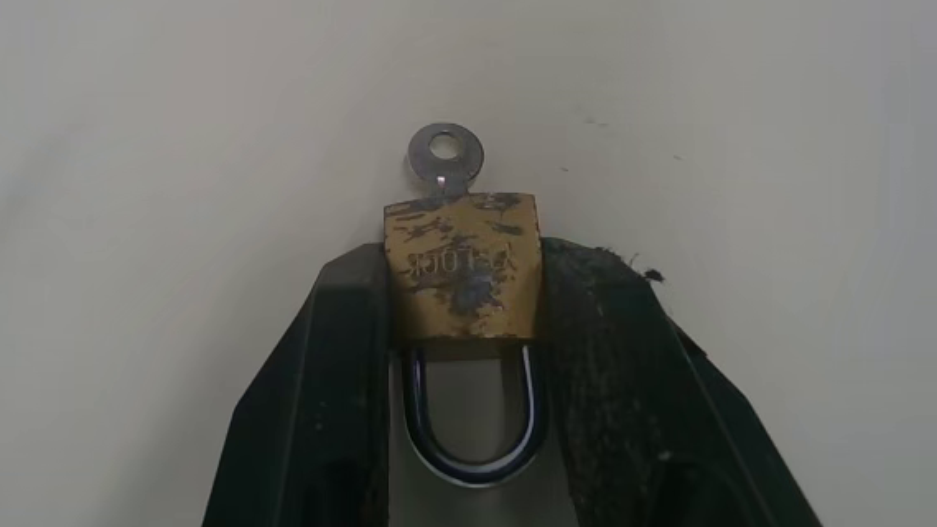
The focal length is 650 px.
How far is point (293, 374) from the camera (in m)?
0.068
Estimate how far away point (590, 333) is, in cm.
7.2
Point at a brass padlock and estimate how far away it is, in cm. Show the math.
Position in the image: (460, 265)
Edges: (455, 124), (479, 485)
Apparent span = √((479 − 455)² + (485 − 124)²) = 362 px
Actual span ≈ 5.3 cm
Depth = focal length × actual span ÷ apparent span = 650 × 5.3 ÷ 362 = 9.5 cm
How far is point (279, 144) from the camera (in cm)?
11.6
